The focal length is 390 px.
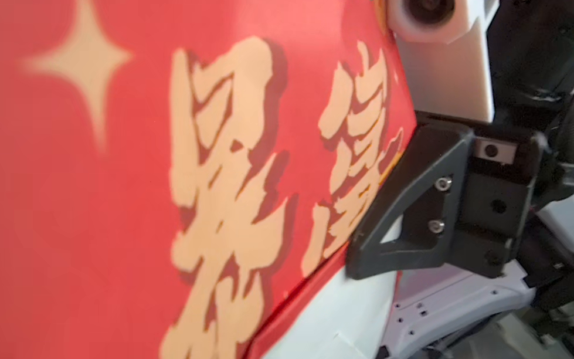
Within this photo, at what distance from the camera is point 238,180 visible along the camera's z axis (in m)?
0.08

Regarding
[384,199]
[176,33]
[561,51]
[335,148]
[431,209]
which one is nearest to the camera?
[176,33]

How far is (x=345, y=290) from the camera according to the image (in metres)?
0.14

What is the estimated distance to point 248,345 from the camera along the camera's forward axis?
0.310 feet

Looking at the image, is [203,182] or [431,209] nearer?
[203,182]

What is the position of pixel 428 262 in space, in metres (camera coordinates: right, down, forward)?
(0.063, 0.034, 0.177)

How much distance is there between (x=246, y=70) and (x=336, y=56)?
40 millimetres

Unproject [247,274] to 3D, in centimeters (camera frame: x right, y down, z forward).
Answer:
(-0.9, 2.0, 9.0)

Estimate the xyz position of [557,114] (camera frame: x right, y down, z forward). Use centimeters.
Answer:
(16.7, -3.8, 24.3)

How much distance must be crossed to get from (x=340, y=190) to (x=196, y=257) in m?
0.06

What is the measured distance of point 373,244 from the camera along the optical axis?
5.64 inches

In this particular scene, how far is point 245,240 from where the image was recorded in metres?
0.09

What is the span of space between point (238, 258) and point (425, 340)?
482 millimetres

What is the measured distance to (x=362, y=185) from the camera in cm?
13.9

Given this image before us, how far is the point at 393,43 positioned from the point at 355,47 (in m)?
0.05

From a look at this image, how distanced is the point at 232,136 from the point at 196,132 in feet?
0.04

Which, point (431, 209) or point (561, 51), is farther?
point (561, 51)

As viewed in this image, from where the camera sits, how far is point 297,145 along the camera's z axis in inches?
3.78

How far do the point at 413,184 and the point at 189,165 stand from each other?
0.11 metres

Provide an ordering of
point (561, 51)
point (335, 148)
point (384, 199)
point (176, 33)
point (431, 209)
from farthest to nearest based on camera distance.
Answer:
point (561, 51), point (431, 209), point (384, 199), point (335, 148), point (176, 33)

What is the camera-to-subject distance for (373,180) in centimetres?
14.6

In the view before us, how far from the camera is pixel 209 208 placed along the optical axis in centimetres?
7.1
